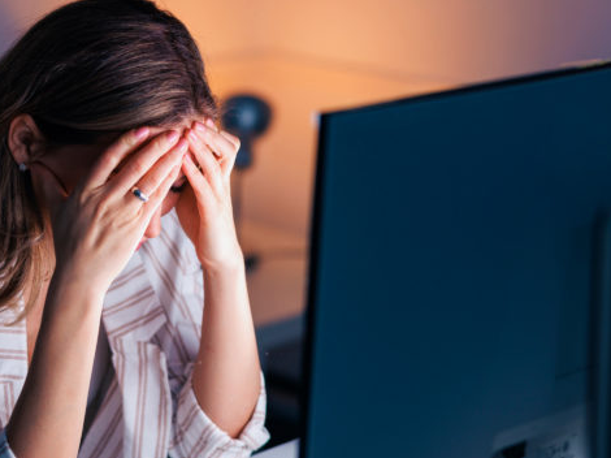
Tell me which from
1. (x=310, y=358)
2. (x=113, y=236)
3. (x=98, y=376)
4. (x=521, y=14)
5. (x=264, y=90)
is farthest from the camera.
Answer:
(x=264, y=90)

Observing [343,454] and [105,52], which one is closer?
[343,454]

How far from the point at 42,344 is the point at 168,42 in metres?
0.35

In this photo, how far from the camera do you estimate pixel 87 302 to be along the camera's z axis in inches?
41.0

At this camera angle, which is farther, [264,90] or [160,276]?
[264,90]

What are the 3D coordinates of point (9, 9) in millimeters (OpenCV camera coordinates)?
(-596, -441, 2226)

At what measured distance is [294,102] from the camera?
2.70 m

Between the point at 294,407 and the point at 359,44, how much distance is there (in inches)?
48.6

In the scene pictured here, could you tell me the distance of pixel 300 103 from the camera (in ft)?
8.82

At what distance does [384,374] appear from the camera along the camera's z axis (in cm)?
68

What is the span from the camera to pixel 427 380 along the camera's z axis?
0.70 meters

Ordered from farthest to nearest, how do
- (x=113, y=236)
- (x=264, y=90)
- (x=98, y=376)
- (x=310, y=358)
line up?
(x=264, y=90) → (x=98, y=376) → (x=113, y=236) → (x=310, y=358)

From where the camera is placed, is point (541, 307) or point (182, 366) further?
point (182, 366)

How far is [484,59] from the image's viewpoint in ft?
7.70

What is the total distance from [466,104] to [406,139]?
0.05 m

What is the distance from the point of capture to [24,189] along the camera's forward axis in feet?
3.92

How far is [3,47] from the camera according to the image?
2223 millimetres

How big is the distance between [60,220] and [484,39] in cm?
146

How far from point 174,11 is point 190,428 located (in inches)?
60.7

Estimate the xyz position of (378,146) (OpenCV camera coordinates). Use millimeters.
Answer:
(42, -47, 638)

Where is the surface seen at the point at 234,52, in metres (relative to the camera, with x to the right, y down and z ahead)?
(-0.17, -0.43, 2.71)

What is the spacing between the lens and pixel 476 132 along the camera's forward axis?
26.7 inches

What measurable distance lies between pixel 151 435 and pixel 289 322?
1.16 m
